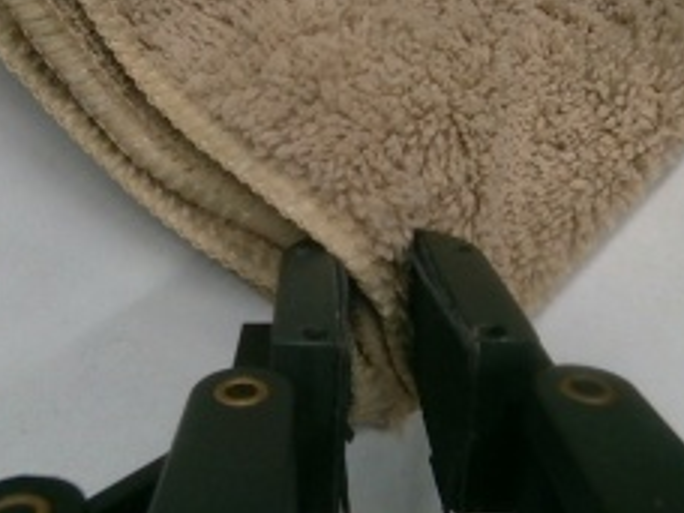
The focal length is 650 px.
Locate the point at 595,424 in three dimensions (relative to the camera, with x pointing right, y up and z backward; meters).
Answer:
(0.024, -0.016, -0.063)

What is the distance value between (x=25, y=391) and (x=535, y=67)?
0.338 ft

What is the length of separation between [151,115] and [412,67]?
0.04 meters

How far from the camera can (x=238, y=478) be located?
5.5 centimetres

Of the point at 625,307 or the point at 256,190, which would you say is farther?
the point at 625,307

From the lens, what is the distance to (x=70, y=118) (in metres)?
0.10

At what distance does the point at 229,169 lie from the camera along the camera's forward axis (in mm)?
91

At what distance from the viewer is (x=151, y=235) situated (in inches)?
4.48

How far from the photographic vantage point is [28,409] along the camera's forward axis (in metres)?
0.10

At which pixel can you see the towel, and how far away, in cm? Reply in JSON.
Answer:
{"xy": [394, 58], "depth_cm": 11.1}

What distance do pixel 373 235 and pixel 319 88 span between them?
0.03 meters

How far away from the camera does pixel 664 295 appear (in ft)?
0.42

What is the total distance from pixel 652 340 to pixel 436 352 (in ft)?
0.21

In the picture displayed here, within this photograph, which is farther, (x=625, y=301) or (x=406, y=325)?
(x=625, y=301)

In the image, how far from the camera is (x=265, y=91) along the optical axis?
0.10 metres

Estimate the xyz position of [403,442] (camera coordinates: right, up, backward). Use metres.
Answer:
(0.009, -0.027, -0.097)

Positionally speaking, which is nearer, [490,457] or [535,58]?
[490,457]

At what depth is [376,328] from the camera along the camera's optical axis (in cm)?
9.5
